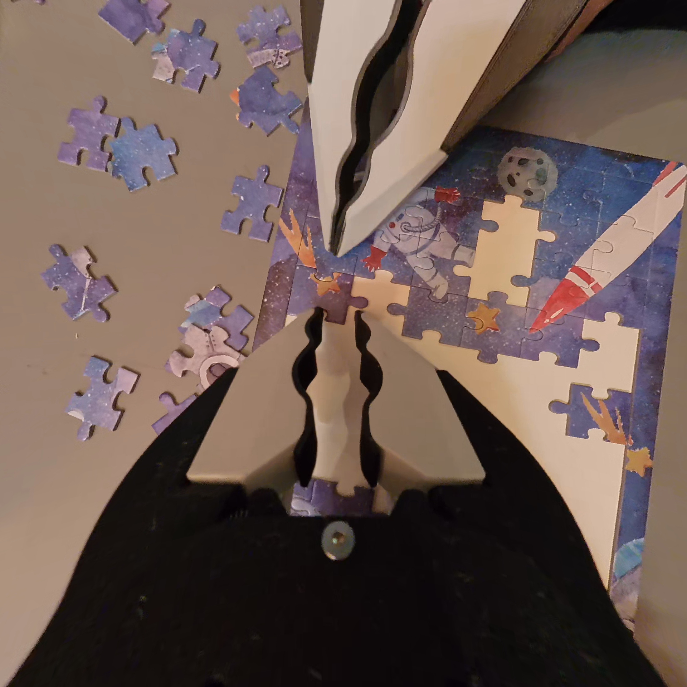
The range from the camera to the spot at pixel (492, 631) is 41 mm.
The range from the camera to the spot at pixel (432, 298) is 156 mm.
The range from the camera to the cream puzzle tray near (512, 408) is 153 mm.
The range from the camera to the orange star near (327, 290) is 156 mm.
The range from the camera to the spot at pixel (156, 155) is 159 mm.
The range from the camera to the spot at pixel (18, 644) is 143 mm.
